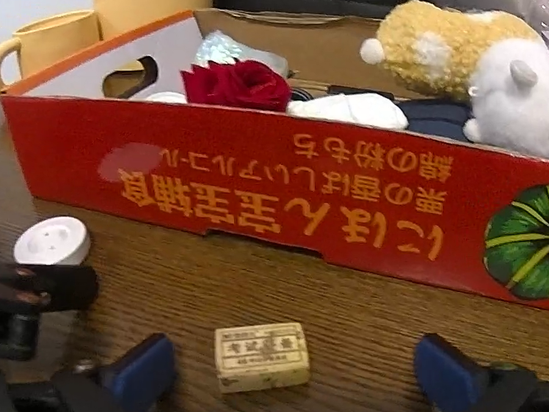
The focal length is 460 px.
From the image, the width of the beige block is estimated at 3 centimeters.
